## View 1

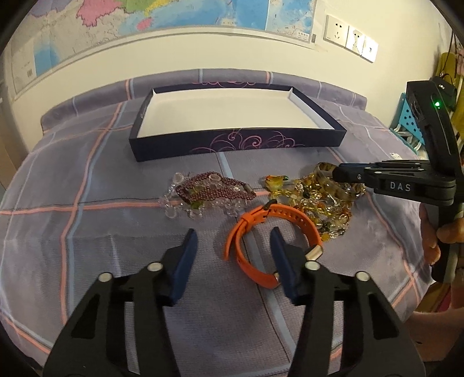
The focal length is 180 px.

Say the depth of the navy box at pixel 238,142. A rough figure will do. About 20 centimetres.
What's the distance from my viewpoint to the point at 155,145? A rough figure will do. About 17 centimetres.
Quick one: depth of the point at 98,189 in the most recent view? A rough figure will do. About 15 centimetres.
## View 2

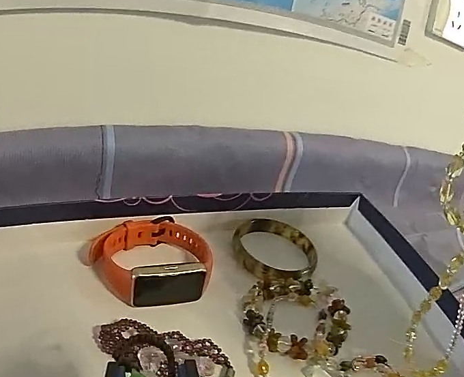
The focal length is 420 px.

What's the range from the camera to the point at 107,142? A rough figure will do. About 31 centimetres.
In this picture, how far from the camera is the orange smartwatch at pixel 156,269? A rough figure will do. About 22 centimetres.
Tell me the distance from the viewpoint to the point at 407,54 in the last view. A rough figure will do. About 42 centimetres.
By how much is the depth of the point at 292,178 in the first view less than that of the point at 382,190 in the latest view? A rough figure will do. 27 centimetres.
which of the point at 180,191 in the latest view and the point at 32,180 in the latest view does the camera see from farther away The point at 180,191 in the latest view.
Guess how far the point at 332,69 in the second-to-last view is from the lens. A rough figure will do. About 39 centimetres.
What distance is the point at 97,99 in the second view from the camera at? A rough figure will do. About 31 centimetres.
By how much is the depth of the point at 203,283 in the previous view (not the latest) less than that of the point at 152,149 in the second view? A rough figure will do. 22 centimetres.
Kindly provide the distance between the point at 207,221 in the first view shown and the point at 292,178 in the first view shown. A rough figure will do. About 10 centimetres.
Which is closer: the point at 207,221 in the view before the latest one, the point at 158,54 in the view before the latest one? The point at 207,221 in the view before the latest one.
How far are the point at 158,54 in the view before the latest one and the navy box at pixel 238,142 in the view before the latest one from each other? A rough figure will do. About 32 centimetres.
